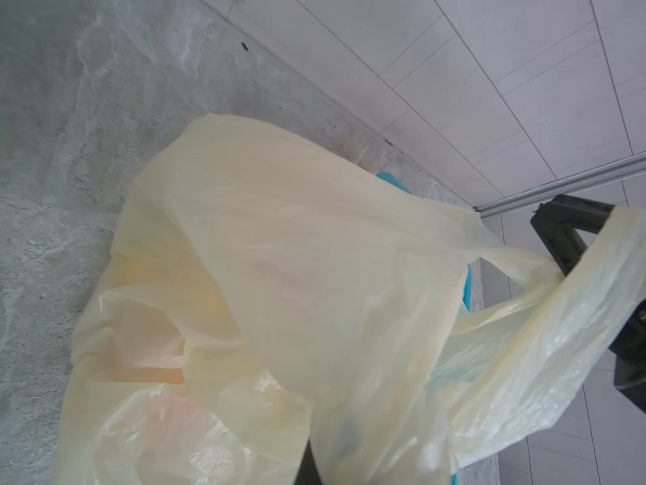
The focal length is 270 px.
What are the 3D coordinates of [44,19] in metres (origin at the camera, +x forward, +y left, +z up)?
(0.262, 0.249, 0.187)

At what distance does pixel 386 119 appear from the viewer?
55.8 centimetres

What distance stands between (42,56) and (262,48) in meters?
0.245

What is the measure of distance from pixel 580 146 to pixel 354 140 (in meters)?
0.512

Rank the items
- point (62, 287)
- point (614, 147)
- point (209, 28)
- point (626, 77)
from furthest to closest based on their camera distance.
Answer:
point (614, 147) → point (626, 77) → point (209, 28) → point (62, 287)

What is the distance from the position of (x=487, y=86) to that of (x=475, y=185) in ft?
0.913

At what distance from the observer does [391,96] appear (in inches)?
20.40

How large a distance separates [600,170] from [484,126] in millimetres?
340

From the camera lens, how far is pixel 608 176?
617 mm

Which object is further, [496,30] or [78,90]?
[496,30]

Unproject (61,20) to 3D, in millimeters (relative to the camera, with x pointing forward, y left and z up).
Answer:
(270, 241, 192)

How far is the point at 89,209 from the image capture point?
0.251 metres

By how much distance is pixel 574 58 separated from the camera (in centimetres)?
42.5

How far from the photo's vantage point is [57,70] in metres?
0.260

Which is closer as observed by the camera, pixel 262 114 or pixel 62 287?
pixel 62 287

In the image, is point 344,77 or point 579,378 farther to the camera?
point 344,77

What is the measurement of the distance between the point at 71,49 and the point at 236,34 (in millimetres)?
190

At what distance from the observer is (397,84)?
49.7 cm

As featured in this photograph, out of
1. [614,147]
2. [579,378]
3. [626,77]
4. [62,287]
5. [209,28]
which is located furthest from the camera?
[614,147]

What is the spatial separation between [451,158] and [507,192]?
0.223 metres

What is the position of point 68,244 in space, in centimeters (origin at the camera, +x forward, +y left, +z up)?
(23.7, 21.4, -0.2)

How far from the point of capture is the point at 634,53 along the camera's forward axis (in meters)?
0.410

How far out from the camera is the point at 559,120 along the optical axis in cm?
52.1
